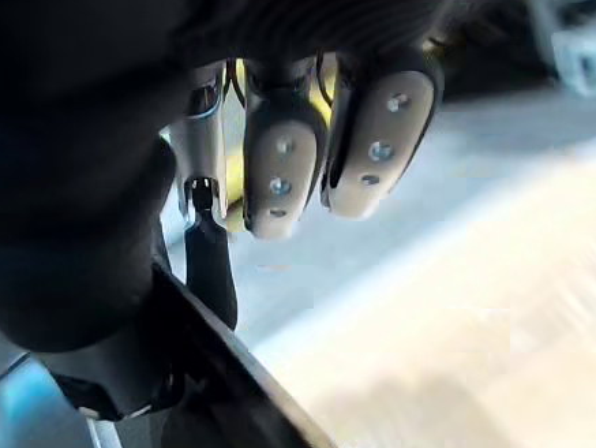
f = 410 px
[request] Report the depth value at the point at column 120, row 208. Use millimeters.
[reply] 63
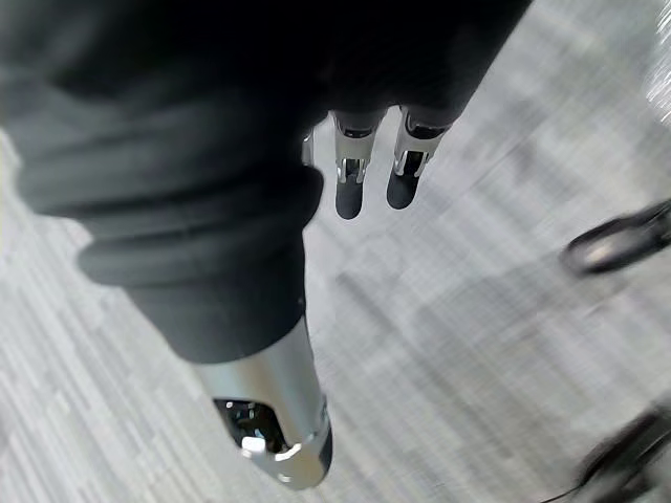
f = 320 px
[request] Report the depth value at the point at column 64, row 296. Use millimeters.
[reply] 938
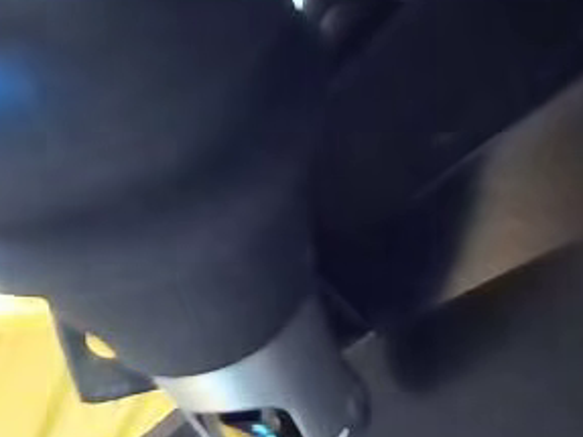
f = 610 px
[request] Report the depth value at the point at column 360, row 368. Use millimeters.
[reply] 178
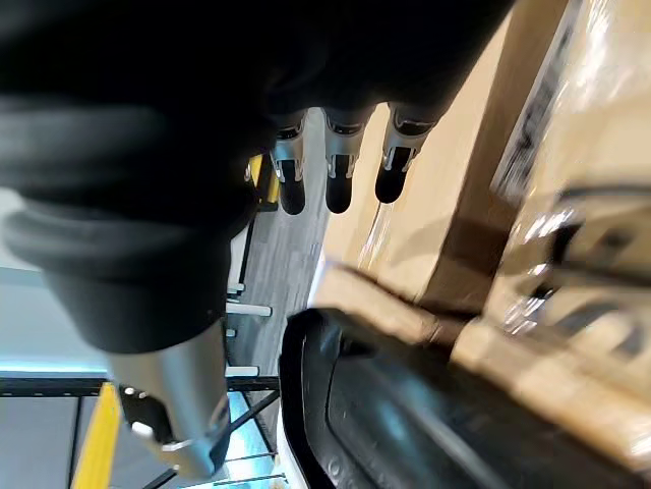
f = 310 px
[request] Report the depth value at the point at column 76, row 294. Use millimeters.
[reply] 70
